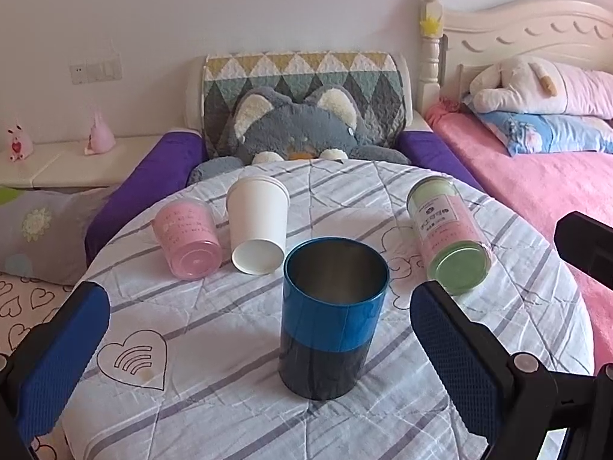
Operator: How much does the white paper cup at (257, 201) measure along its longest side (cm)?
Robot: around 10.9 centimetres
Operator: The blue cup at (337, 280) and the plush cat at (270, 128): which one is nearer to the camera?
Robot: It looks like the blue cup is nearer.
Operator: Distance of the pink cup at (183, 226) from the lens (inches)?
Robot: I'd say 14.1 inches.
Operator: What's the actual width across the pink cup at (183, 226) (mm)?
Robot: Something like 57 millimetres.
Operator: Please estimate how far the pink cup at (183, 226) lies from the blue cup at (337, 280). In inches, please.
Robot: The distance is about 6.8 inches.
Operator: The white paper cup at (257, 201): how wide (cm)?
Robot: Around 5.7 centimetres across.
